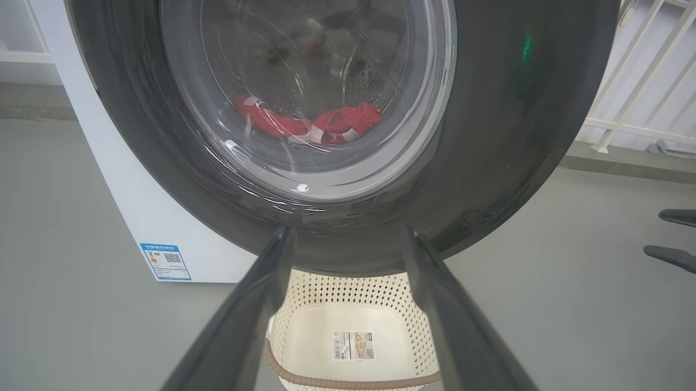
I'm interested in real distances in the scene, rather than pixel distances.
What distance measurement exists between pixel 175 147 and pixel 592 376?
0.90 m

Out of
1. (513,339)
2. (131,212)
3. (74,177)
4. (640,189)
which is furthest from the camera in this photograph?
(640,189)

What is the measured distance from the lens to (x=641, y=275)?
820 mm

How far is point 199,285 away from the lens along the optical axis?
600 mm

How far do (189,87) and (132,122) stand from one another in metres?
0.08

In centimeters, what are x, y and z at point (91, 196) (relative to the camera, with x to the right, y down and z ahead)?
(-77.6, -4.6, 76.3)

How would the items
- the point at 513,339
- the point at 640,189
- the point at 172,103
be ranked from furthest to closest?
the point at 640,189 > the point at 513,339 > the point at 172,103

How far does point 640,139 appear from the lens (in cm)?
152.0

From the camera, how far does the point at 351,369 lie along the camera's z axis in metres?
0.50

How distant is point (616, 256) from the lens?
884 millimetres

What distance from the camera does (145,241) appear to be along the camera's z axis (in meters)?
0.49

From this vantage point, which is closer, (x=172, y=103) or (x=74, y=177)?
(x=172, y=103)

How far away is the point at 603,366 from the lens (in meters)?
0.57

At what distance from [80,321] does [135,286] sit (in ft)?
0.36

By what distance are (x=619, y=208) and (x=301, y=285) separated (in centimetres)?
147.2

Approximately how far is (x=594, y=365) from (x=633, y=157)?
158.7 centimetres

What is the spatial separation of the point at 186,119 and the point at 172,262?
1.061ft

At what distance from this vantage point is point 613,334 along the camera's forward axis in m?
0.63

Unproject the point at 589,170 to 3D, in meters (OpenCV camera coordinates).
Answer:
(1.351, -0.230, 1.449)

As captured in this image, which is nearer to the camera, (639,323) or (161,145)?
(161,145)

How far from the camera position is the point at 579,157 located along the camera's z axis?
140.3 cm

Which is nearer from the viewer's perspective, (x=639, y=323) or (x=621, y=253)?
(x=639, y=323)

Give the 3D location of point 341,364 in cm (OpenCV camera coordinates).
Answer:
(-1.6, 29.6, 51.0)
